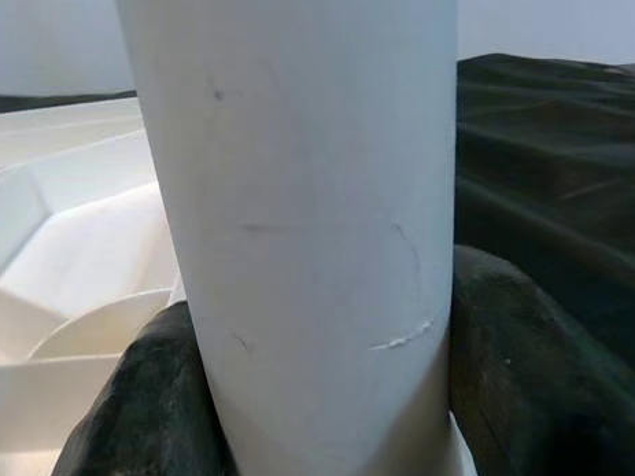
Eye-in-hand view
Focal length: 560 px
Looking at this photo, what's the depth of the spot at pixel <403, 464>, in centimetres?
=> 7.4 cm
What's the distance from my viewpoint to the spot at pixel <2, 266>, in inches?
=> 11.0 in
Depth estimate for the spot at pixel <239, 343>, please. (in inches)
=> 2.5 in
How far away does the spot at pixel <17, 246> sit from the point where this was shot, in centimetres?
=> 29.5 cm
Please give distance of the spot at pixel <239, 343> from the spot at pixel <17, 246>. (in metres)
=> 0.279 m
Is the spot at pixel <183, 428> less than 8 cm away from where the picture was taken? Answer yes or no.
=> yes
